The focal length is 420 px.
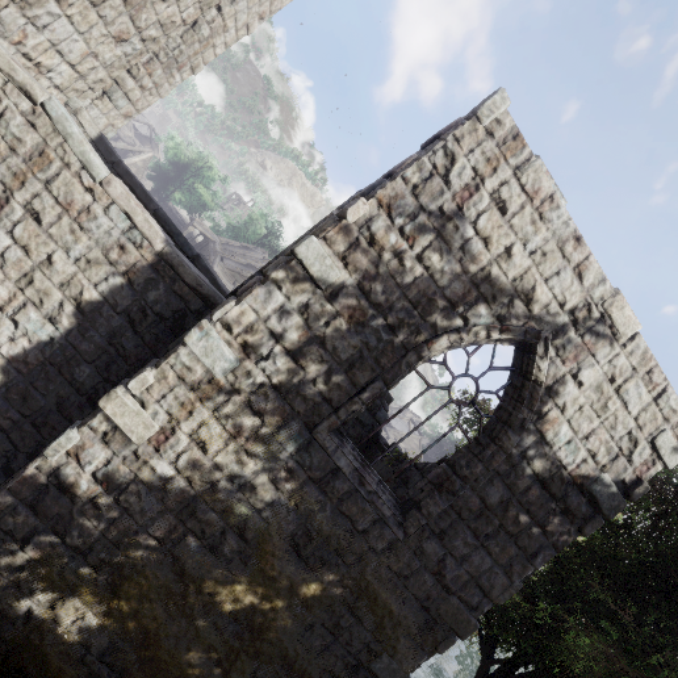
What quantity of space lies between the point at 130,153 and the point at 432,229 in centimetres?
6108

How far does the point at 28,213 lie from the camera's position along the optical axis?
5.58 m

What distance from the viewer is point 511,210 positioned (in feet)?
18.6

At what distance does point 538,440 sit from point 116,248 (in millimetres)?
6721

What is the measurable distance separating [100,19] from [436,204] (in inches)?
269

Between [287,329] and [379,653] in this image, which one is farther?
[379,653]

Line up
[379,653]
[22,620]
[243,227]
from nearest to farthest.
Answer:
[22,620] → [379,653] → [243,227]

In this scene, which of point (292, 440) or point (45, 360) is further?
point (45, 360)

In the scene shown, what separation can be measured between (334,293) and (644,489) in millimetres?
5568

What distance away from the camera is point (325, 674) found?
6.21 m

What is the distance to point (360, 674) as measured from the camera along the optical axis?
6341 millimetres

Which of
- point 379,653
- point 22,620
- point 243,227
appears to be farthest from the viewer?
point 243,227

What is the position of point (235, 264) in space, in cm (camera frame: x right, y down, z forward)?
(-805, -578, 3191)

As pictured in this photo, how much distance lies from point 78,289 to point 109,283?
46 cm

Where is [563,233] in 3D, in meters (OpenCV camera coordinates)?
(2.99, -1.43, 5.89)

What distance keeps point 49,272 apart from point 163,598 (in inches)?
189

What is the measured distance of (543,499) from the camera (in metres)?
6.50

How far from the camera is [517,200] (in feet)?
18.6

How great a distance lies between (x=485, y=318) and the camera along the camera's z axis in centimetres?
585

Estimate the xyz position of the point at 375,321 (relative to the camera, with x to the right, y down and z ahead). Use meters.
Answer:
(0.45, -0.24, 5.54)

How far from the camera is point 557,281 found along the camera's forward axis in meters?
5.98

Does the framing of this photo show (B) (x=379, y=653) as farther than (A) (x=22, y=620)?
Yes

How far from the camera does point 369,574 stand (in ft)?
20.1
